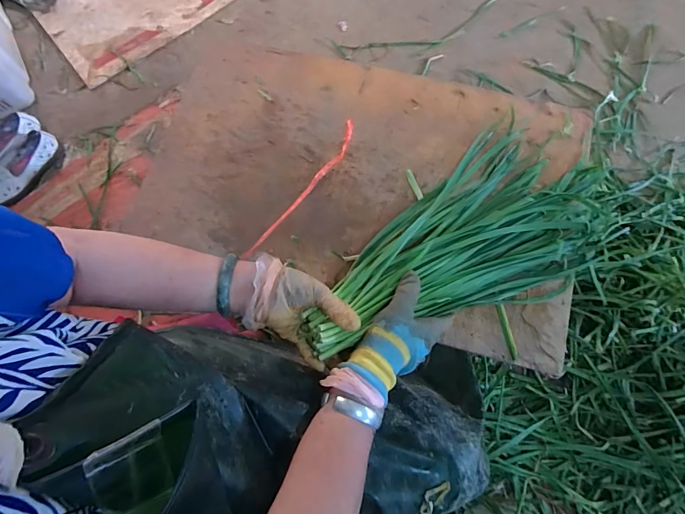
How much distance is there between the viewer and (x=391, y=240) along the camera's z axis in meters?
0.472

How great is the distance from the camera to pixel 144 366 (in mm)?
308

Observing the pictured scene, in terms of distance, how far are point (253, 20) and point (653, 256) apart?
3.815ft

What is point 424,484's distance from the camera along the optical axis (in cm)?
36.5

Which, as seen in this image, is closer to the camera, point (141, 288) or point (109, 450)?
point (109, 450)

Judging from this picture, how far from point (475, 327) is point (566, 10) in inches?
40.86

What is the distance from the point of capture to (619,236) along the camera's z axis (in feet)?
2.699

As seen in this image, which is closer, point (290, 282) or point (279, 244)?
point (290, 282)

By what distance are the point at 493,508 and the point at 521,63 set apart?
102.6 centimetres

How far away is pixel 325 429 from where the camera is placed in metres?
0.333

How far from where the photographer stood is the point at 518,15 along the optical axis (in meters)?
1.057

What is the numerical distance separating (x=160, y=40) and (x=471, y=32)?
0.853 meters

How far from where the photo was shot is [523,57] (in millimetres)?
1006

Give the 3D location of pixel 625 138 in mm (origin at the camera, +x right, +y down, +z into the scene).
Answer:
(697, -292, 940)

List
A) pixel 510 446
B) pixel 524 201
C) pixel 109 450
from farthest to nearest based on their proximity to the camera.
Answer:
pixel 510 446 > pixel 524 201 > pixel 109 450

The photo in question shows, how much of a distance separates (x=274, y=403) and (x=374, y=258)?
7.67 inches

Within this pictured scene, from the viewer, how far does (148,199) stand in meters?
0.564

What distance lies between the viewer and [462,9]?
107.3cm

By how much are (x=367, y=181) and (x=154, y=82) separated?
2.709 ft

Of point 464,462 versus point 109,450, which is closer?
point 109,450

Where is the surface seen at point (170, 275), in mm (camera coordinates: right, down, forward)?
(-167, 18, 370)

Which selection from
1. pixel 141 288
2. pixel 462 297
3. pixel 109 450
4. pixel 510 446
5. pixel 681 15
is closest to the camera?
pixel 109 450

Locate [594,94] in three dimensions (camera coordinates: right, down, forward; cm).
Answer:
(65.0, -41.8, 98.3)
